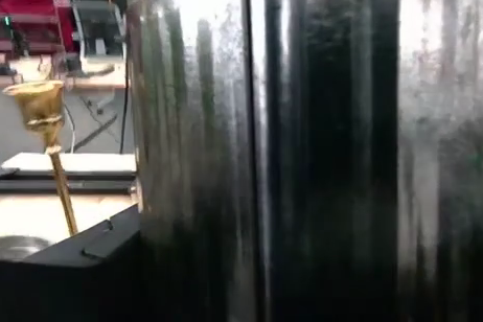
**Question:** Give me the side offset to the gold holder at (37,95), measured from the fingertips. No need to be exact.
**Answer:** Left: 0.17 meters

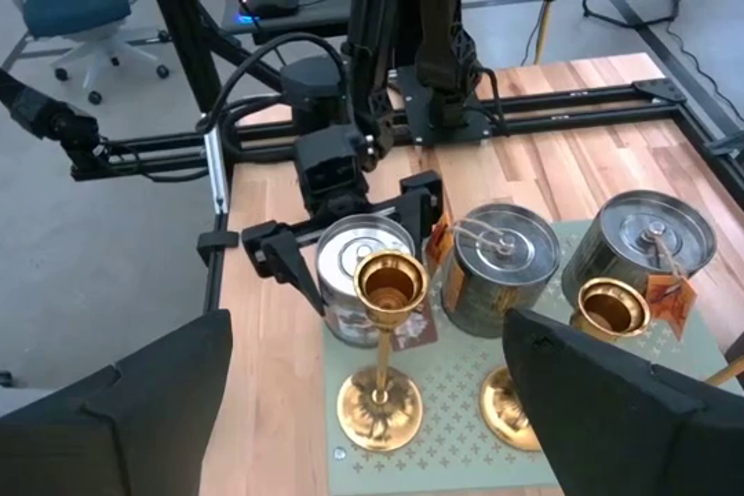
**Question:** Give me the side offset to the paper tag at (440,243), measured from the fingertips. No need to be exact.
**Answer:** Right: 0.08 meters

